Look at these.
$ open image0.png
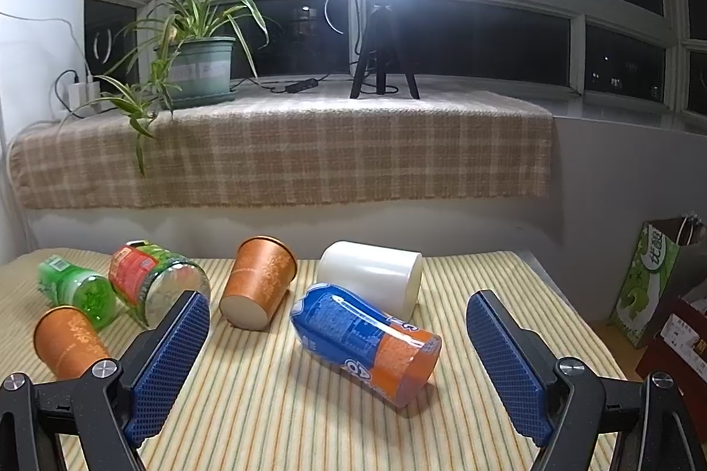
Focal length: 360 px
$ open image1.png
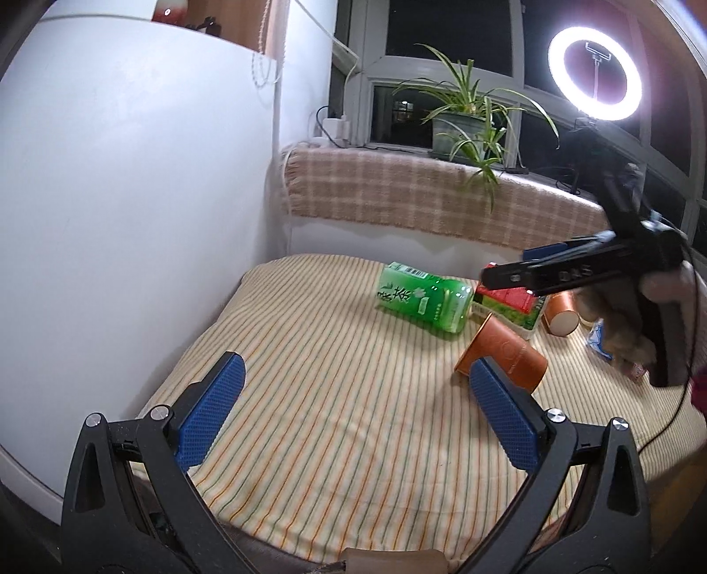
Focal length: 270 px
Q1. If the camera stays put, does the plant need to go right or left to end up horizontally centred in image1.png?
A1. left

